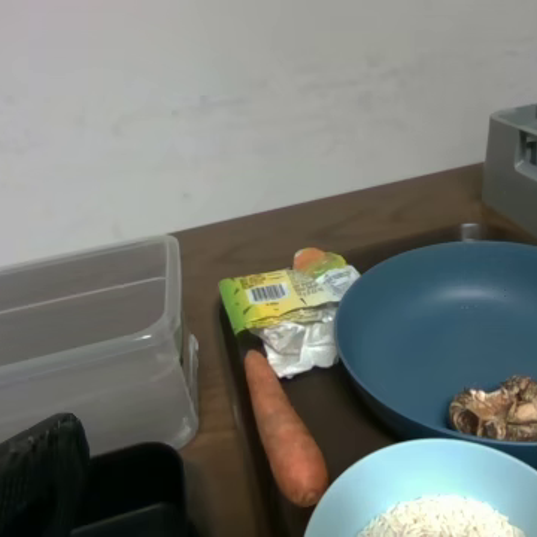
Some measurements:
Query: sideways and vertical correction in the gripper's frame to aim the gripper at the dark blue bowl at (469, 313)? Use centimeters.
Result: 11.9cm to the right and 12.8cm down
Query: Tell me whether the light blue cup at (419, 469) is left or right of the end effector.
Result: right
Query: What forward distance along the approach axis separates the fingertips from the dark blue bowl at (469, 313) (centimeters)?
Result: 25.7cm
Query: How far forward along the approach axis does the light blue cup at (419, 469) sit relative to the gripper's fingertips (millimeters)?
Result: 98mm
